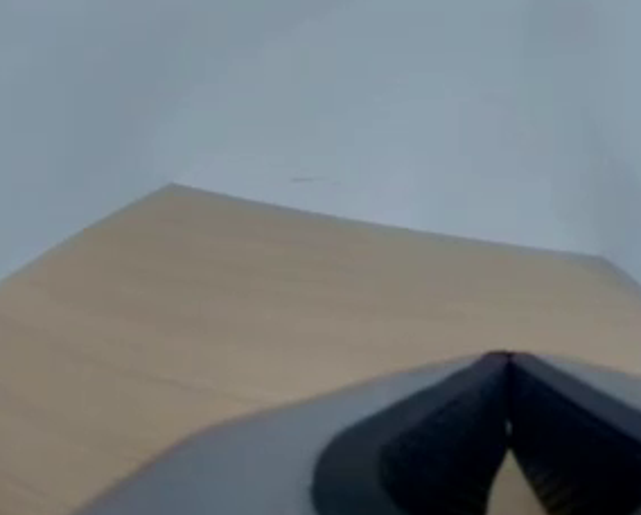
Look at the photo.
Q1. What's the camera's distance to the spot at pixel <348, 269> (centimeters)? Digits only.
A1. 47.9

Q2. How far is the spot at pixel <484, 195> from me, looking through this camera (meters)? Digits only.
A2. 0.610

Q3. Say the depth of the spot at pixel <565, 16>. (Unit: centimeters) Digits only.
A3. 43.4

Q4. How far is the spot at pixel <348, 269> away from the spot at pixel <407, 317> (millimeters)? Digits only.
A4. 117

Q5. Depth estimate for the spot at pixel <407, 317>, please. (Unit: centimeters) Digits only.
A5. 39.2

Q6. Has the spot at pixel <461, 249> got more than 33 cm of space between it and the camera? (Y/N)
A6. Y

